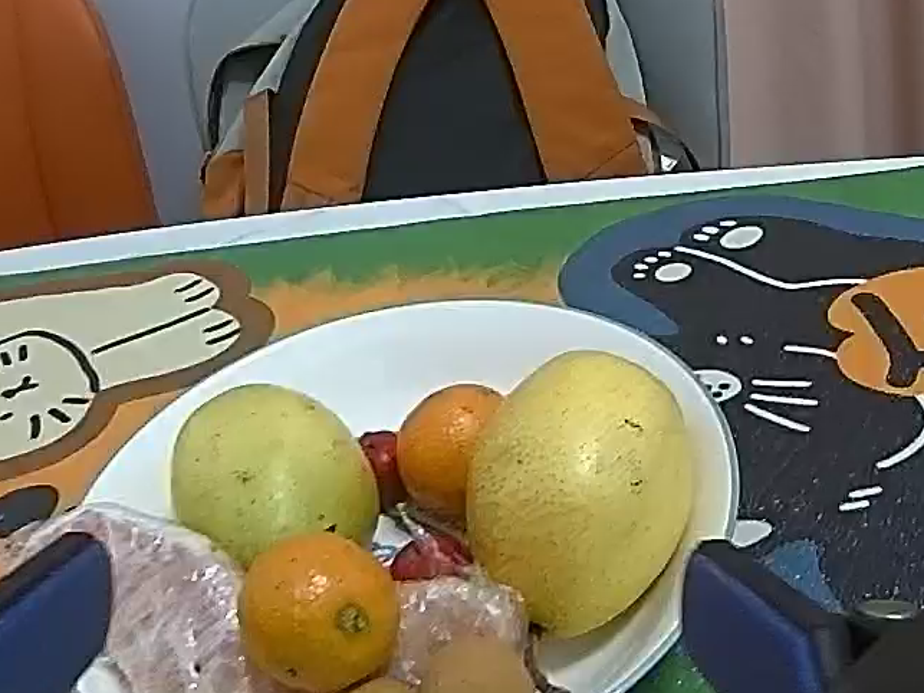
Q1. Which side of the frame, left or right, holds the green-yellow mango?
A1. left

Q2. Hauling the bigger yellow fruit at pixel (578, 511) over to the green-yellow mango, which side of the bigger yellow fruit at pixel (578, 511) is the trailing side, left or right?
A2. right

